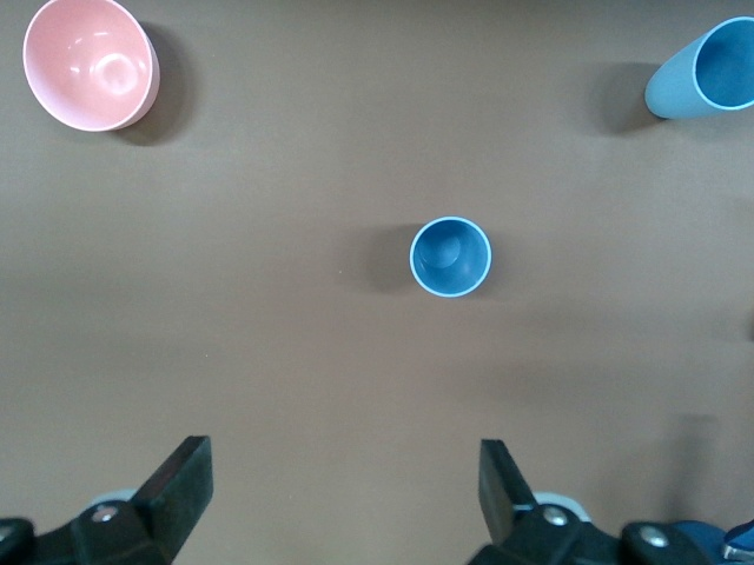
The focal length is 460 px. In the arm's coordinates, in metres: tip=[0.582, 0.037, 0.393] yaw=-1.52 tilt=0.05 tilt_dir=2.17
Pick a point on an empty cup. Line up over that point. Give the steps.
Empty cup: at (450, 257)
Going straight down, the gripper lands at: (380, 287)
Error right in the picture ~ 0.084 m
Error up in the picture ~ 0.037 m
Picture right, in the arm's axes = (cos(yaw), sin(yaw)) = (cos(-1.52), sin(-1.52)) = (0.051, -0.999)
Picture up, in the arm's axes = (-sin(yaw), cos(yaw)) = (0.999, 0.051)
Move = error right * picture right + error up * picture up = 0.084 * (0.051, -0.999) + 0.037 * (0.999, 0.051) = (0.041, -0.082) m
New position = tip + move = (0.582, 0.037) + (0.041, -0.082) = (0.623, -0.045) m
Length of the move = sqrt(0.041**2 + (-0.082)**2) = 0.092 m
Already lined up (within 0.02 m)? 0.092 >= 0.02, so no
